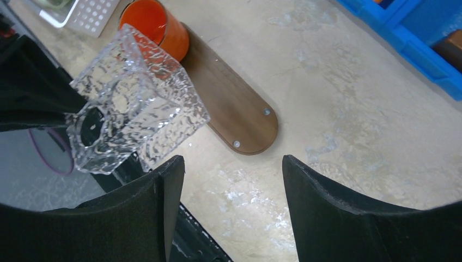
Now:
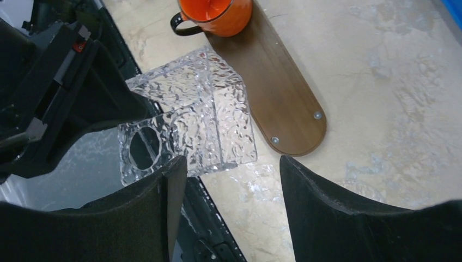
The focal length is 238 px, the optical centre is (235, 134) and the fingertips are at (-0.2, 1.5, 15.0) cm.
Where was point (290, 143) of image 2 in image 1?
[251, 143]
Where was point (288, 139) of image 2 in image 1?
[248, 140]
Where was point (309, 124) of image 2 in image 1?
[262, 121]
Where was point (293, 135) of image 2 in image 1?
[251, 135]
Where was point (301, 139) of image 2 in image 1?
[259, 137]
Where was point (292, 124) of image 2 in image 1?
[248, 125]
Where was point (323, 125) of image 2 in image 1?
[274, 119]
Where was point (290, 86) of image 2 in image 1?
[237, 93]
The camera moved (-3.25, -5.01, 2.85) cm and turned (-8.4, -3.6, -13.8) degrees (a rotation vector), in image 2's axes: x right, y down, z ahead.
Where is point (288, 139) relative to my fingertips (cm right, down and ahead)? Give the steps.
In image 1: (248, 140)
Lens distortion: small
With the camera's turn undone = (248, 140) rotated by (8.4, 3.6, 13.8) degrees = (265, 110)
Disparity in y = 110 - 139 = -29 px
Pixels from centre = 110 - 134 = -24 px
Depth = (focal length × move down - pixels from centre × move ahead) / disparity = (238 × (-5.01) - (-24) × 2.85) / (-29) = (-1192.38 - (-68.4)) / (-29) = -1123.98 / (-29) = 38.8 cm
Right of the camera = (x - centre x) × depth / focal length = (288 - 235) × 38.8 / 238 = 8.6 cm
Down from the camera = (y - centre y) × depth / focal length = (139 - 134) × 38.8 / 238 = 0.8 cm
Offset = (right, down, depth) - fingertips = (8.6, 0.8, 38.8) - (-0.2, 1.5, 15.0) = (8.8, -0.7, 23.8) cm
If I closed now, would that point be between the fingertips? no
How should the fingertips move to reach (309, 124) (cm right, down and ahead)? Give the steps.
In image 1: (262, 121)
Lens distortion: small
With the camera's turn undone = (262, 121) rotated by (8.4, 3.6, 13.8) degrees = (284, 94)
Disparity in y = 94 - 124 = -30 px
Pixels from centre = 94 - 134 = -40 px
Depth = (focal length × move down - pixels from centre × move ahead) / disparity = (238 × (-5.01) - (-40) × 2.85) / (-30) = (-1192.38 - (-114)) / (-30) = -1078.38 / (-30) = 35.9 cm
Right of the camera = (x - centre x) × depth / focal length = (309 - 235) × 35.9 / 238 = 11.2 cm
Down from the camera = (y - centre y) × depth / focal length = (124 - 134) × 35.9 / 238 = -1.5 cm
Offset = (right, down, depth) - fingertips = (11.2, -1.5, 35.9) - (-0.2, 1.5, 15.0) = (11.4, -3.0, 20.9) cm
If I closed now, would that point be between the fingertips? no
